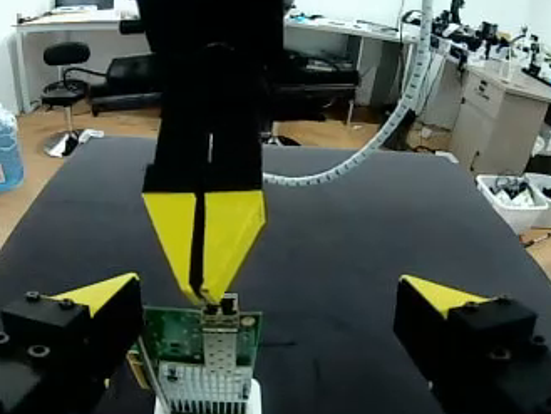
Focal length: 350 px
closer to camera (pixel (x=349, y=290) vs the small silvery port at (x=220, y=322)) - The small silvery port at (x=220, y=322)
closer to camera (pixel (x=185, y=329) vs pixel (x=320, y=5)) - Pixel (x=185, y=329)
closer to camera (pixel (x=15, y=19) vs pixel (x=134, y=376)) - Pixel (x=134, y=376)
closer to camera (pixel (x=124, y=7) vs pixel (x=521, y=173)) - Pixel (x=521, y=173)
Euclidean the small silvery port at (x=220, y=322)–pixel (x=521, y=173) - 2220 millimeters
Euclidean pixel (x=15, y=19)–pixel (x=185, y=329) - 2876 millimeters
